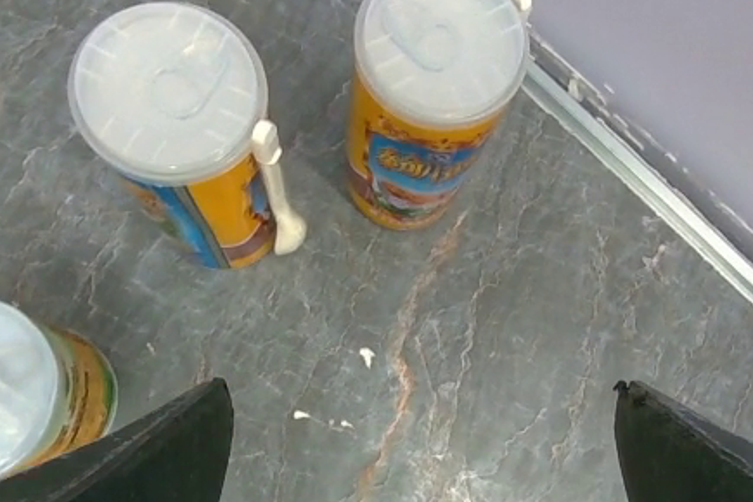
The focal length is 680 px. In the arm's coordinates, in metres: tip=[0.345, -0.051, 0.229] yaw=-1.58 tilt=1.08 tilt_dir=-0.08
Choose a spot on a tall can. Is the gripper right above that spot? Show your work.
Tall can: pixel (442, 37)
Spot straight below the gripper: (371, 438)
Offset right in the image ≈ 0.017 m
Offset up in the image ≈ 0.143 m
Image right, in the arm's axes = (cos(yaw), sin(yaw)) = (cos(-1.58), sin(-1.58)) = (-0.009, -1.000)
Image up, in the arm's axes = (-sin(yaw), cos(yaw)) = (1.000, -0.009)
Move = offset right * image right + offset up * image up = 0.017 * (-0.009, -1.000) + 0.143 * (1.000, -0.009) = (0.143, -0.018) m
New position = tip + move = (0.345, -0.051) + (0.143, -0.018) = (0.488, -0.069) m
Distance to move = sqrt(0.143^2 + (-0.018)^2) = 0.144 m
Lined up (within 0.02 m)? 0.144 >= 0.02, so no
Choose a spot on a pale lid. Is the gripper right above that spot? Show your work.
Pale lid: pixel (165, 83)
Spot straight below the gripper: (371, 438)
Offset right in the image ≈ -0.079 m
Offset up in the image ≈ 0.114 m
Image right, in the arm's axes = (cos(yaw), sin(yaw)) = (cos(-1.58), sin(-1.58)) = (-0.009, -1.000)
Image up, in the arm's axes = (-sin(yaw), cos(yaw)) = (1.000, -0.009)
Move = offset right * image right + offset up * image up = -0.079 * (-0.009, -1.000) + 0.114 * (1.000, -0.009) = (0.115, 0.078) m
New position = tip + move = (0.345, -0.051) + (0.115, 0.078) = (0.460, 0.027) m
Distance to move = sqrt(0.115^2 + 0.078^2) = 0.139 m
Lined up (within 0.02 m)? 0.139 >= 0.02, so no
